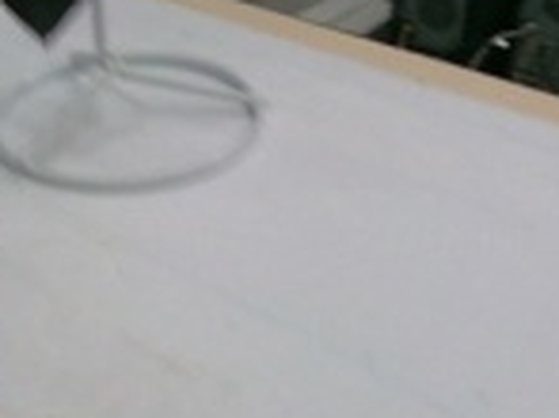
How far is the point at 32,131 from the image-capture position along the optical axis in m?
0.403

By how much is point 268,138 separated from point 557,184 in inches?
5.27

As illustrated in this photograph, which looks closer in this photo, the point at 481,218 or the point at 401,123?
the point at 481,218

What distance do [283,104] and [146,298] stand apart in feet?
0.540

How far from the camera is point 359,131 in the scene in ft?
1.348

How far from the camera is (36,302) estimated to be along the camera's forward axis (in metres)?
0.298

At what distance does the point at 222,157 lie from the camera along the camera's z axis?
38.3 cm

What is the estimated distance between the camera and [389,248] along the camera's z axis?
0.331 m

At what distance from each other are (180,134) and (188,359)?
0.511 feet

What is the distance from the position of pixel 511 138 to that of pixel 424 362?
0.549ft

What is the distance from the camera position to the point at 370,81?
1.497 ft

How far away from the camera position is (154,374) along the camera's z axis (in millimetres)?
270

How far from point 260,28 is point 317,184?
199 millimetres

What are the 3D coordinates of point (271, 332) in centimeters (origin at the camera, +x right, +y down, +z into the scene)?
(-0.3, 4.3, 29.0)

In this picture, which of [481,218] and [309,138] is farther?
[309,138]

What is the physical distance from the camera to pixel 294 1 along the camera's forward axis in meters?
2.448

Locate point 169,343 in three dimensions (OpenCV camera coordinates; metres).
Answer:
(-0.038, 0.047, 0.283)

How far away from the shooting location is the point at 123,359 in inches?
10.83

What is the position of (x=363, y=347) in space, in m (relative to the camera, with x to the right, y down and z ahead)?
(0.028, 0.048, 0.284)

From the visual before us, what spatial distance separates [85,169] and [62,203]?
29mm
